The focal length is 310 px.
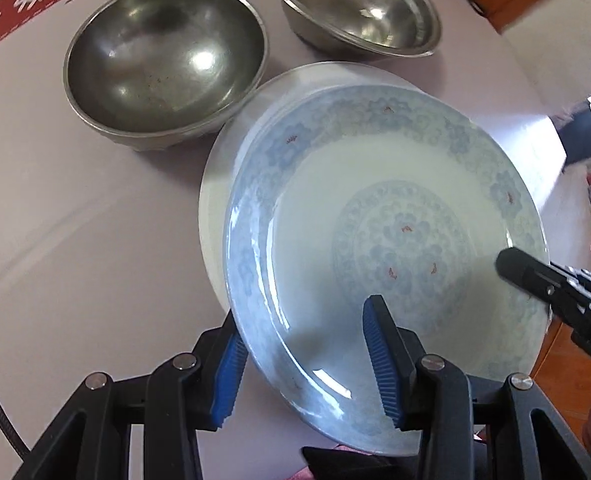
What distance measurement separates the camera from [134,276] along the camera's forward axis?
159 mm

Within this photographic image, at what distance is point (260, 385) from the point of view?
0.17m

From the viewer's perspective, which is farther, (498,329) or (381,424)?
(498,329)

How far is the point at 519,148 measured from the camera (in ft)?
0.91

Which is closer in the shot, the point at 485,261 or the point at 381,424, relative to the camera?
the point at 381,424

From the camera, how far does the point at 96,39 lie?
0.12 meters

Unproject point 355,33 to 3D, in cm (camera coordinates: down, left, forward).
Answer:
(-18.1, -5.1, 22.3)

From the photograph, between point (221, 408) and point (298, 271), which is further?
point (298, 271)

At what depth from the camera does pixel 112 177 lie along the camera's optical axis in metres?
0.16

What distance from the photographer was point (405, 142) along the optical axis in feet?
0.51

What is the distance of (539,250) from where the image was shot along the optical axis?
0.14m

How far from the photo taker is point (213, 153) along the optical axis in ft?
0.54

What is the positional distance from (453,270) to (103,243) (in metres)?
0.20

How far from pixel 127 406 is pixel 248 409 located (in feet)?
0.40

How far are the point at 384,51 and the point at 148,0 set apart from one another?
0.15 m

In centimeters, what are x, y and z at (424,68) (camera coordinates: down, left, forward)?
(-16.4, -12.3, 24.3)

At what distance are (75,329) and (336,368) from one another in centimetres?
15.1

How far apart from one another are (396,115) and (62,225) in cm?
20.5

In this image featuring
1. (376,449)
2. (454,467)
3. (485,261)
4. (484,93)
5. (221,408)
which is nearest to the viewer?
(454,467)

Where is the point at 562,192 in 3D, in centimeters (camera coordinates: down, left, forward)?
(-29.3, -175.8, 143.7)

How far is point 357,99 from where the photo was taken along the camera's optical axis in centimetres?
13.7

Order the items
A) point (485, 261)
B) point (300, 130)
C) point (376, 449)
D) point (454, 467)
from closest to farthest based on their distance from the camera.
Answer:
1. point (454, 467)
2. point (376, 449)
3. point (300, 130)
4. point (485, 261)

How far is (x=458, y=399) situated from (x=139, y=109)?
182mm
